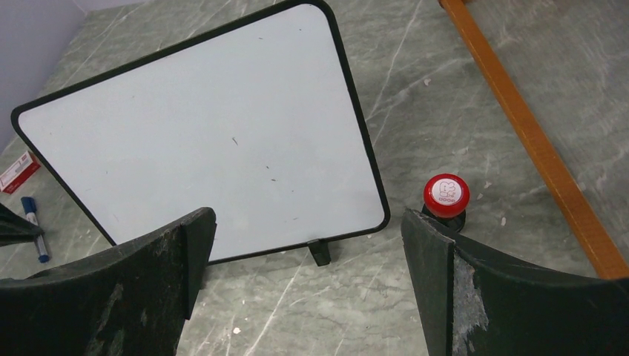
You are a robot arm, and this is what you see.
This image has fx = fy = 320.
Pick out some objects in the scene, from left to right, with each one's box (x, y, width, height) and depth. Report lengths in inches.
- red box: [0, 151, 41, 43]; 21.4 in
- whiteboard with black frame: [12, 0, 377, 263]; 10.3 in
- brown wooden strip: [440, 0, 189, 279]; 10.0 in

